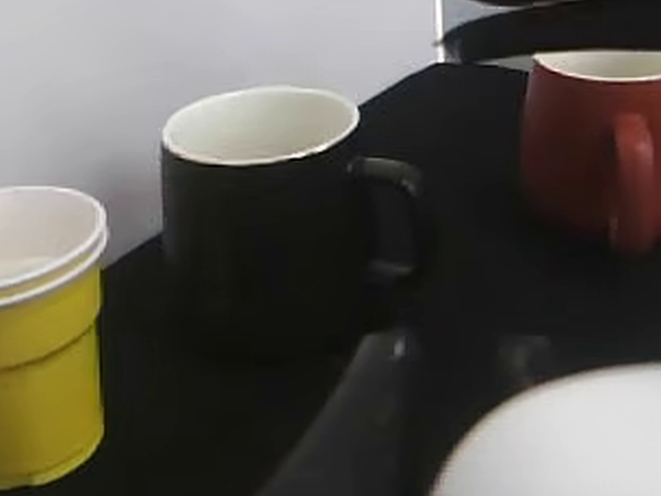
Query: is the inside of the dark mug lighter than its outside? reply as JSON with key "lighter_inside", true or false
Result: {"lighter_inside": true}
Query: Find how much deeper the red mug at pixel 616,139 is than the spot at pixel 126,484 in this image. (in inches) No need to be exact. Don't use digits.
Result: Three inches
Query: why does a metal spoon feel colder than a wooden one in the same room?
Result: Metal conducts heat away from your hand faster than wood does.
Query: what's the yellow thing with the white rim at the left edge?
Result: stacked disposable cups
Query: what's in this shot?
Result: A few mugs and some stacked disposable cups sit on a black surface against a pale wall, with a rounded white object in the near corner.
Query: What's the distance between the black mug at pixel 269,206 and the spot at pixel 150,76? (in inches) No need to be exact. Don't use digits.
Result: Five inches
